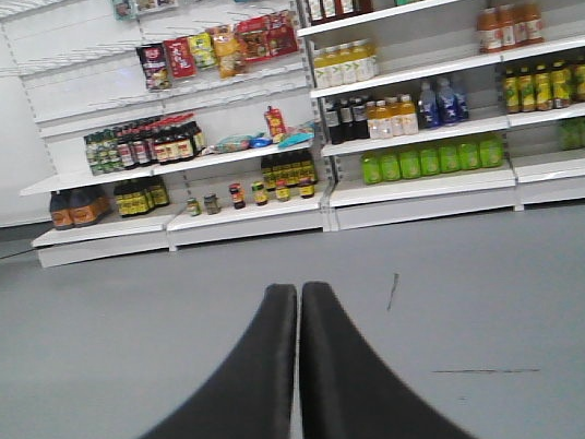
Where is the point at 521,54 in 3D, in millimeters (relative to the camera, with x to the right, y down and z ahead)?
(983, -713, 2298)

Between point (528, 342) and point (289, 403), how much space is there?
170.3 cm

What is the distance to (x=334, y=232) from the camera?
269.3 cm

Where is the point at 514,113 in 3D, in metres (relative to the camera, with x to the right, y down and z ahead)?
(1.025, -0.493, 2.480)

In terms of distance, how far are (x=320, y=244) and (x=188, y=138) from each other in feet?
2.96

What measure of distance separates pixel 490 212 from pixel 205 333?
1.39 meters

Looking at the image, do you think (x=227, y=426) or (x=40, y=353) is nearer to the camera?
(x=227, y=426)

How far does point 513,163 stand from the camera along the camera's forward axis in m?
2.61

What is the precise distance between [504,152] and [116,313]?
6.563 ft

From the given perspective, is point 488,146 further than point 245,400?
Yes

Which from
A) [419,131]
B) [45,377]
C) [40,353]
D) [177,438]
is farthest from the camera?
[419,131]

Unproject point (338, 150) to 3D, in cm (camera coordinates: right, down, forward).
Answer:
(22.6, -33.9, 262.7)

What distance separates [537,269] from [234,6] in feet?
6.34

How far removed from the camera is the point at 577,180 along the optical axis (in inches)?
92.68

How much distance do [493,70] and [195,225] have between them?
168.9cm

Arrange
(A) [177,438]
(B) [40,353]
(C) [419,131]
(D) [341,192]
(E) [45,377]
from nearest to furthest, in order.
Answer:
(A) [177,438], (E) [45,377], (B) [40,353], (C) [419,131], (D) [341,192]

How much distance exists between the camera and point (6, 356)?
2.26 m

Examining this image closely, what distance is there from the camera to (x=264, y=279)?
238.1 centimetres

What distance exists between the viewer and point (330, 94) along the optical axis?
2.52 metres

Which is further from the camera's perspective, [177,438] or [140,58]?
[140,58]

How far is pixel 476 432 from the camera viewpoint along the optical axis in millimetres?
1335

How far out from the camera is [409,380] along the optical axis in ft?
5.14

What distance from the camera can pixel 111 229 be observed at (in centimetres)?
308.6
